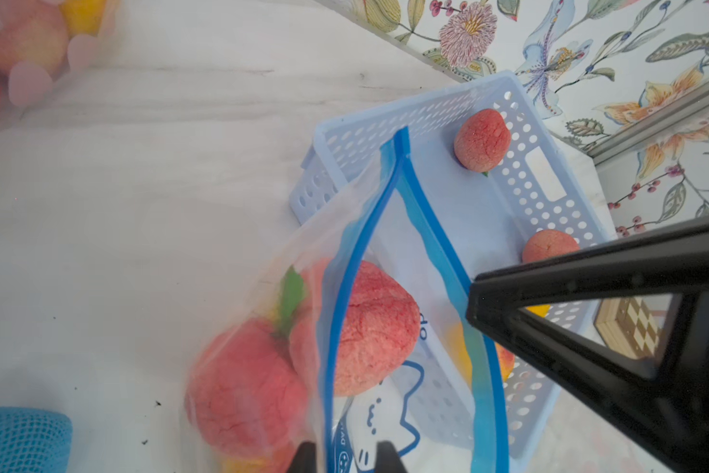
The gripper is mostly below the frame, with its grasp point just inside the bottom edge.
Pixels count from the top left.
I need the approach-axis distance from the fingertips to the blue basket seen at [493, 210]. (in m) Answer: 0.356 metres
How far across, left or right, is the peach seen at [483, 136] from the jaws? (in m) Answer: 0.159 metres right
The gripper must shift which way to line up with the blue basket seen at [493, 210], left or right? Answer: right
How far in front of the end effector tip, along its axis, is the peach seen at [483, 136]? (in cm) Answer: 34.1 centimetres
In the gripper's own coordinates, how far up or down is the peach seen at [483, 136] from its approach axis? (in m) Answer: 0.056 metres up
